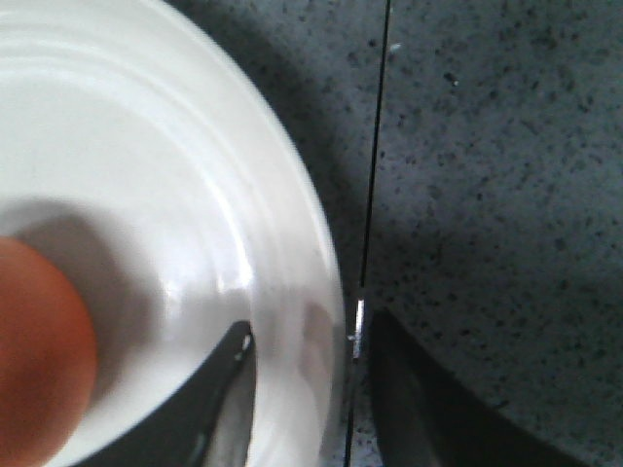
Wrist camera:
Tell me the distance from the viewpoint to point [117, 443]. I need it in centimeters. 6.7cm
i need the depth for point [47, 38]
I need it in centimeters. 14.2cm
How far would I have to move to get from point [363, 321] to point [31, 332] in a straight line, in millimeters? 88mm
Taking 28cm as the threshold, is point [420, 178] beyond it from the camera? nope
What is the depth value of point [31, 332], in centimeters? 11.4cm
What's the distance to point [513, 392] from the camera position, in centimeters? 14.1cm
